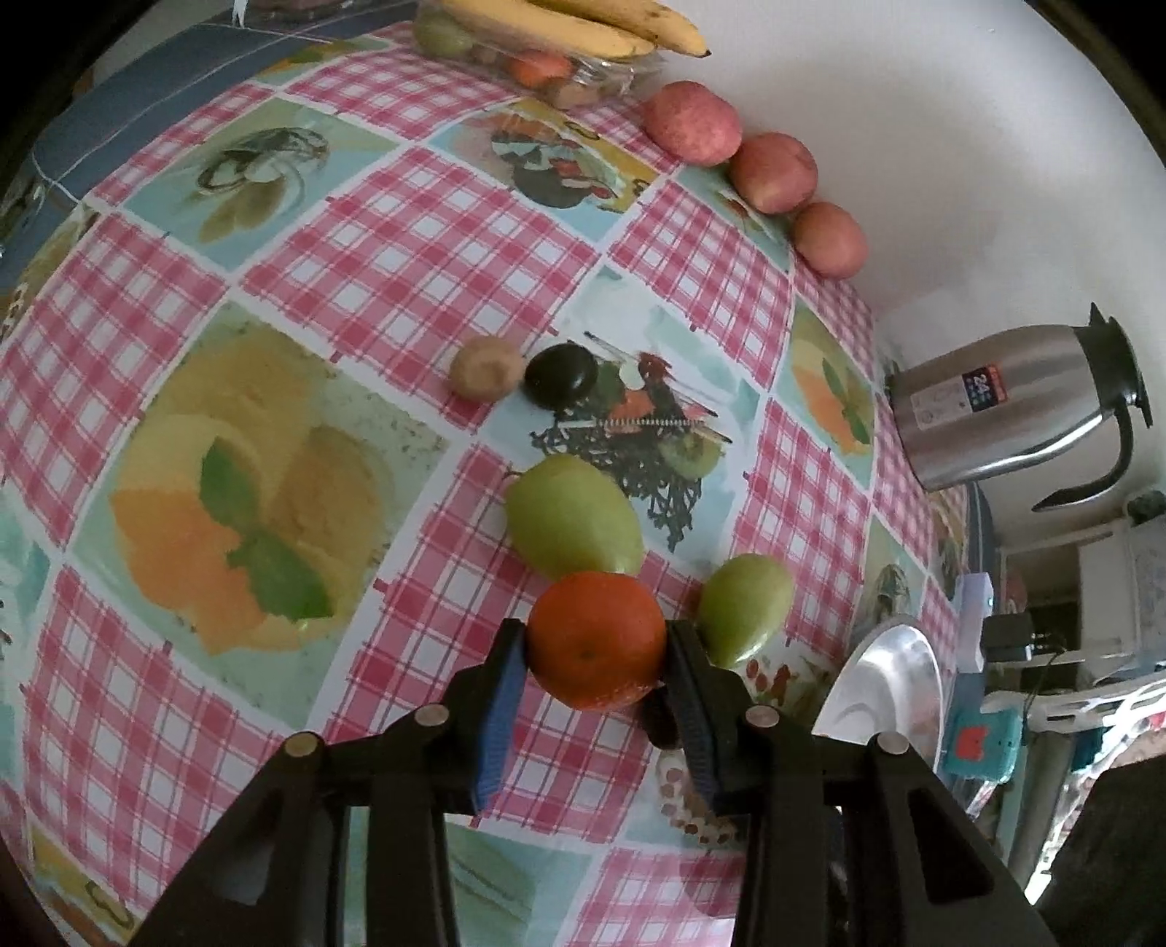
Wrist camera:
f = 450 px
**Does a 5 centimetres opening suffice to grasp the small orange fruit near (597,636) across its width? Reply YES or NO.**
YES

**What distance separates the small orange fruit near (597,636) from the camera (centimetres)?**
10.8 centimetres

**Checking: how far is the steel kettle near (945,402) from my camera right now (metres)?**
0.297 metres

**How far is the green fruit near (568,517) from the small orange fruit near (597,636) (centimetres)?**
4.0 centimetres

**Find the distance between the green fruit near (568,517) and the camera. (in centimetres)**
13.5 centimetres

